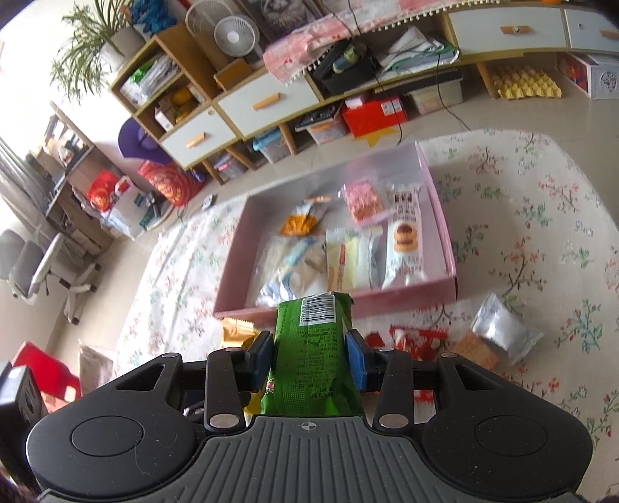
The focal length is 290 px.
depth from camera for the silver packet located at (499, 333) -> 7.2 inches.
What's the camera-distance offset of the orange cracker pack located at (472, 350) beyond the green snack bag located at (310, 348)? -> 2.5 inches.
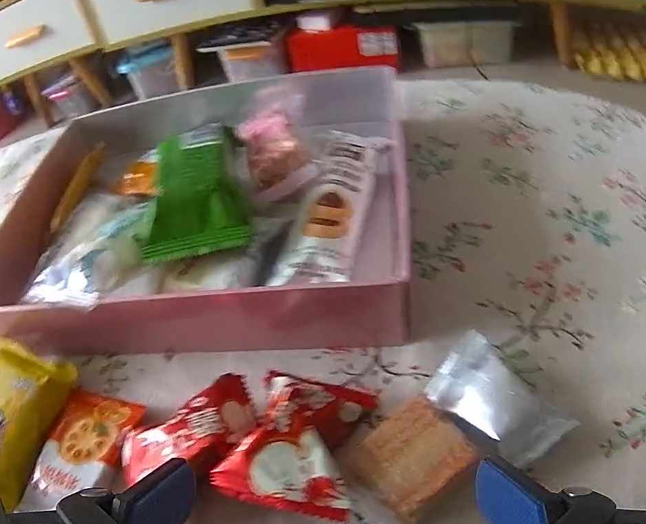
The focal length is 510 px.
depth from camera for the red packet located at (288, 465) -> 6.7 inches.
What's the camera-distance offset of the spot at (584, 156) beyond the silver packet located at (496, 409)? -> 4.8 inches.
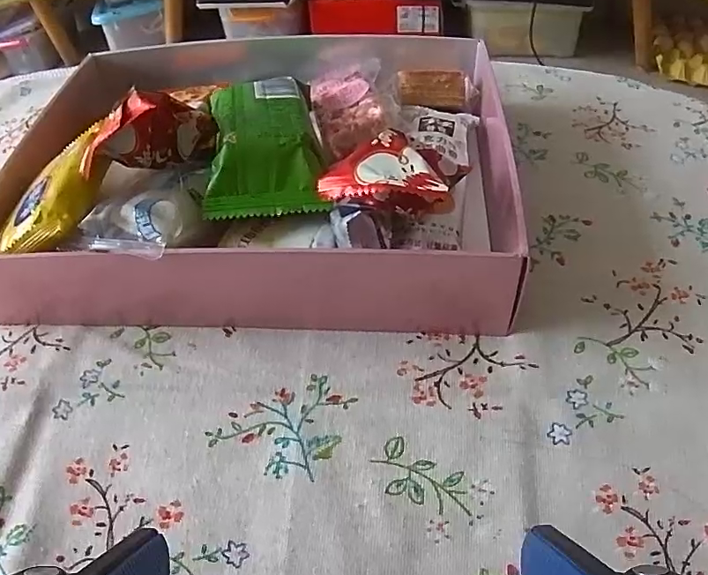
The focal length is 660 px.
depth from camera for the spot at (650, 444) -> 9.0 inches.
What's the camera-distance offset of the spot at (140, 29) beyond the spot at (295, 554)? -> 37.3 inches.
